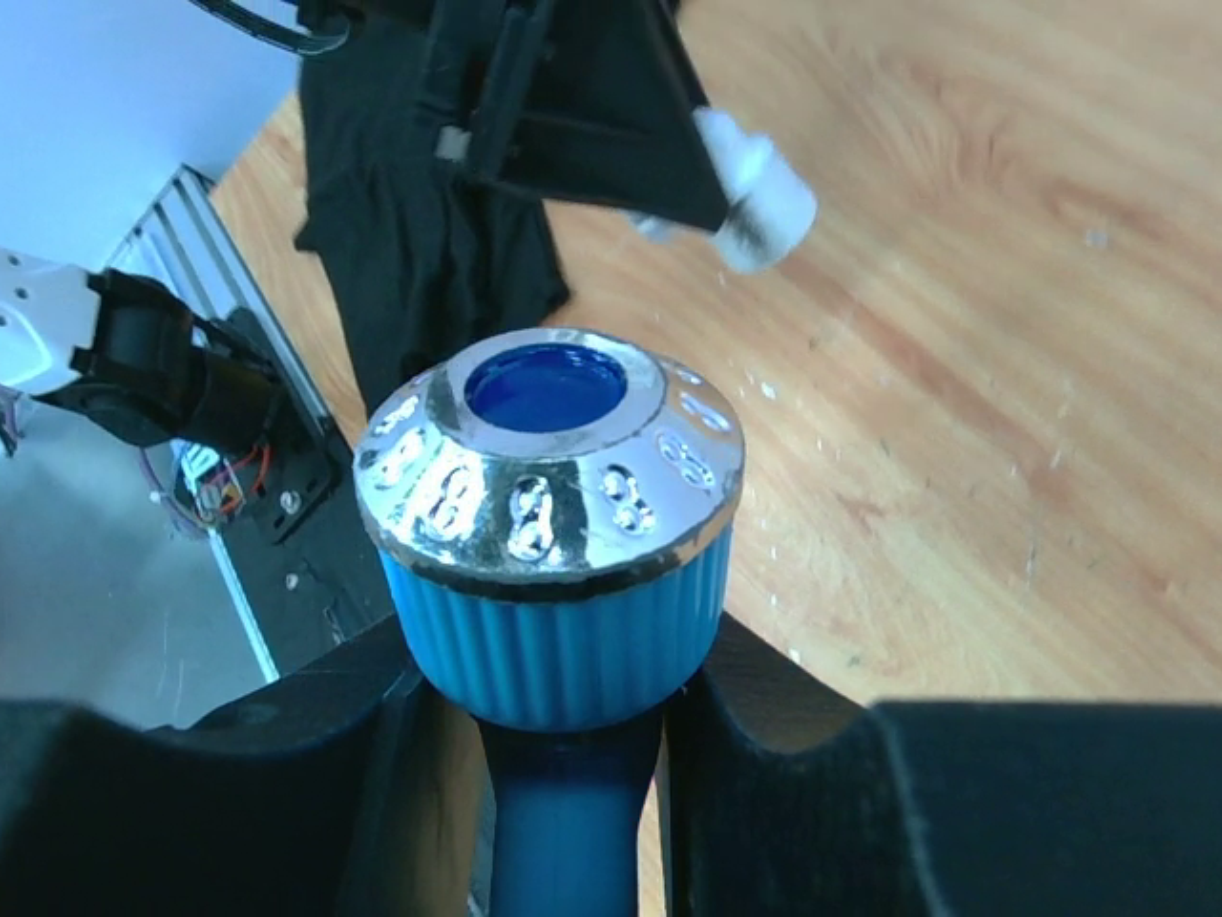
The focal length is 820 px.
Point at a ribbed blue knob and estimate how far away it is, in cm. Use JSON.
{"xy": [548, 463], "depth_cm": 7.2}
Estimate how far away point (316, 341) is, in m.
0.583
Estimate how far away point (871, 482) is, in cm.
36.4
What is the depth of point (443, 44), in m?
0.212
